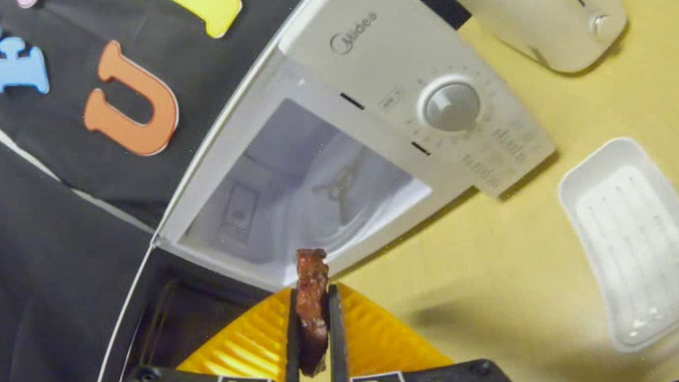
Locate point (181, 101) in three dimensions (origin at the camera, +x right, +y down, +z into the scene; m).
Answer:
(-0.387, -0.247, 0.696)

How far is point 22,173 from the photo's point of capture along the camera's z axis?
0.678 metres

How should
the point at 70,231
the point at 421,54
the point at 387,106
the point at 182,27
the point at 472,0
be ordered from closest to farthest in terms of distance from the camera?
the point at 421,54 < the point at 387,106 < the point at 472,0 < the point at 182,27 < the point at 70,231

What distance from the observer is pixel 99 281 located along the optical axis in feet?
2.363

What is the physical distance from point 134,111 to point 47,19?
0.449 metres

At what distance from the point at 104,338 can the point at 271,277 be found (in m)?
0.879

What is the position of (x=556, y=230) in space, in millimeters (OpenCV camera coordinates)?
(181, 41, 223)

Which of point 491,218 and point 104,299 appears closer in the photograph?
point 491,218

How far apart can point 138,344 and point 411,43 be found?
1.259ft

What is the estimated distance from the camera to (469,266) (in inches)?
11.00

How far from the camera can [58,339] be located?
2.303 feet

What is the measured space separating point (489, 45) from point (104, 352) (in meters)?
1.412

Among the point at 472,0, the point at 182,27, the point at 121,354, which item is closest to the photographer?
the point at 121,354

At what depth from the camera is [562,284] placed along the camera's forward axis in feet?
0.639

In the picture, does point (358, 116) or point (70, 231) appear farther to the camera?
point (70, 231)

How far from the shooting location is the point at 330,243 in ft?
1.370

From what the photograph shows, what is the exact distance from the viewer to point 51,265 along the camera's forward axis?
670mm

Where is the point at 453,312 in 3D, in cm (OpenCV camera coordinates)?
(10.6, 12.7, 26.5)

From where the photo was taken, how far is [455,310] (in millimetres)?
265

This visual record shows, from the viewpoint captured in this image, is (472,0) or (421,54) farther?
(472,0)

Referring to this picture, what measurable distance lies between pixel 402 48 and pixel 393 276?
10.84 inches

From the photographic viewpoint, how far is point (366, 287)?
1.240ft

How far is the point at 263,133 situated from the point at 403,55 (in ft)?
0.430
